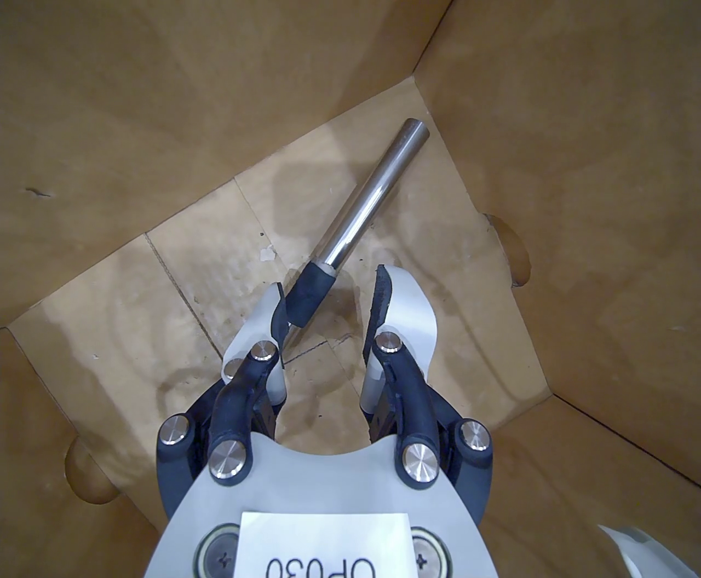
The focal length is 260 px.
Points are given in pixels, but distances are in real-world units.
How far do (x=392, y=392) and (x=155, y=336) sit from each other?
144mm

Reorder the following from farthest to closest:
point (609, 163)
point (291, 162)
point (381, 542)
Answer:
1. point (291, 162)
2. point (609, 163)
3. point (381, 542)

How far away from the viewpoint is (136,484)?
16.1 centimetres

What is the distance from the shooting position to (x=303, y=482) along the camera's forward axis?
0.053 meters

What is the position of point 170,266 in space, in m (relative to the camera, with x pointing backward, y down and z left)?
(-0.147, -0.008, 0.093)

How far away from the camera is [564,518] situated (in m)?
0.114

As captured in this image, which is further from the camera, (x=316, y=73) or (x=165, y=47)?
(x=316, y=73)

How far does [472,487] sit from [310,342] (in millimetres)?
112

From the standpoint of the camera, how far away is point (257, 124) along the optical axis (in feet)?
0.367

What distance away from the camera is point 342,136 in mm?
143

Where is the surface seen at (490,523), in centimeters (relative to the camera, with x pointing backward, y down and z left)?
(-13.0, 13.3, -8.6)

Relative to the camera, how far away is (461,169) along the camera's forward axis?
0.142 meters

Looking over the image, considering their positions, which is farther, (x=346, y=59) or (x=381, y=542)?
(x=346, y=59)

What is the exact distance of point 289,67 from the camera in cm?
9.1

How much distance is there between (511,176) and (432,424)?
0.362 feet

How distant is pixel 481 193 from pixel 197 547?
0.170 meters

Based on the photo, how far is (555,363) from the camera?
5.82 inches

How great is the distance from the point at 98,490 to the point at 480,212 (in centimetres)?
30.1

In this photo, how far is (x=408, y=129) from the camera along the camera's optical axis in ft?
0.447

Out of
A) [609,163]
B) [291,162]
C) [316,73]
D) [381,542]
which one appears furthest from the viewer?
[291,162]

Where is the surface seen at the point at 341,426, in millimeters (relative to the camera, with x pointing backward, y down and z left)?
(-163, 93, -3)

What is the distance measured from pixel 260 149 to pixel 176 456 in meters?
0.131

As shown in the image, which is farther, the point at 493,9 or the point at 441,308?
the point at 441,308
